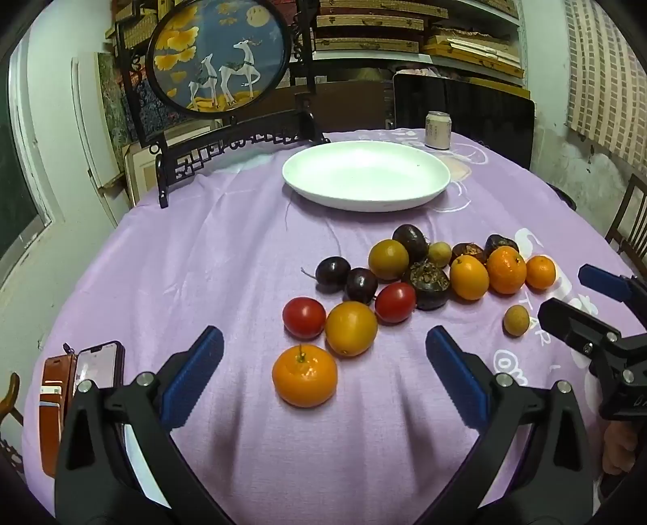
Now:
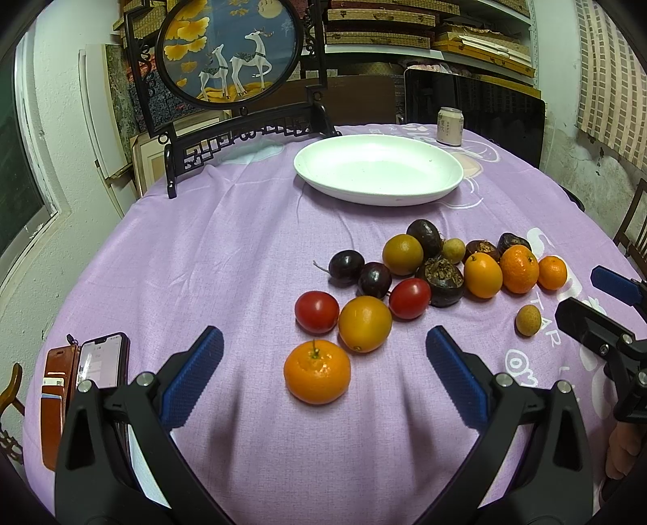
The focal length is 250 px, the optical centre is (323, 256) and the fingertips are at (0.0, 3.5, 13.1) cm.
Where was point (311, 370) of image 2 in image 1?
[298, 374]
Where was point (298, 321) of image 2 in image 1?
[286, 326]
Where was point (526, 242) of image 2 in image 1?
[513, 243]
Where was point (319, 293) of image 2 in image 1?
[306, 299]
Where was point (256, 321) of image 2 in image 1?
[245, 327]
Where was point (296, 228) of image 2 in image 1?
[284, 235]
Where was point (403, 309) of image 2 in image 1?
[389, 313]
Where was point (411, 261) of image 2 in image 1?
[396, 265]
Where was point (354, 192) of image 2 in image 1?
[342, 199]
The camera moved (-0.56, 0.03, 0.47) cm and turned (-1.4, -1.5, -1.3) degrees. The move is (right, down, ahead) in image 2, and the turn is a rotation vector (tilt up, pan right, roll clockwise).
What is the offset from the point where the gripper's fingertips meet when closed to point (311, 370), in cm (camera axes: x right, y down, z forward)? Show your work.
Match in image 1: (298, 374)
Lens distortion: small
With the camera's turn undone = (298, 374) rotated by (1.4, 1.5, 1.3) degrees = (302, 366)
Shift in x = 302 - 311 = -9 px, too small to triangulate
Depth by eye ≈ 12.7 cm
Right of the camera ≈ -0.7 cm
Down from the camera ≈ 6.3 cm
Offset = (right, down, depth) - fingertips = (-0.7, 6.3, 12.7) - (0.0, 3.5, 13.1) = (-0.7, 2.8, -0.4) cm
If I closed now, would that point be between the fingertips? no
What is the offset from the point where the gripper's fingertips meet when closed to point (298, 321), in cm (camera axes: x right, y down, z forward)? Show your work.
Match in image 1: (286, 326)
Lens distortion: small
With the camera's turn undone = (286, 326) rotated by (1.4, 1.5, 1.3) degrees = (291, 318)
Shift in x = 291 - 298 = -7 px, too small to triangulate
Depth by eye ≈ 17.5 cm
Right of the camera ≈ -1.8 cm
Down from the camera ≈ 4.7 cm
Offset = (right, down, depth) - fingertips = (-1.8, 4.7, 17.5) - (0.0, 3.5, 13.1) = (-1.8, 1.2, 4.4) cm
If I closed now, would that point be between the fingertips? no
